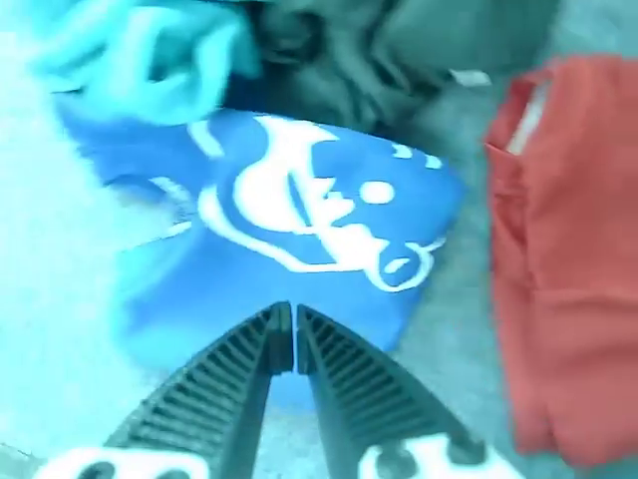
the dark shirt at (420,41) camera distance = 21.2 cm.
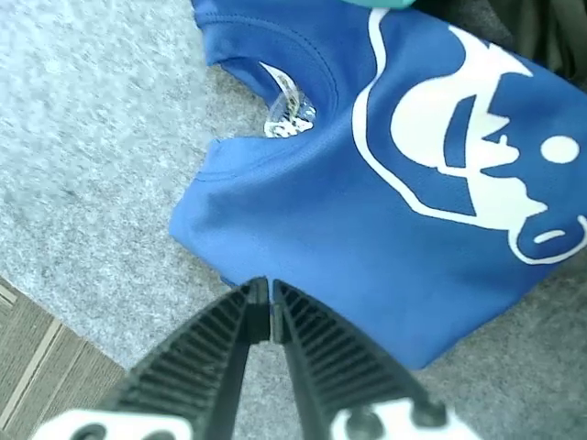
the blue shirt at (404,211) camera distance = 18.5 cm.
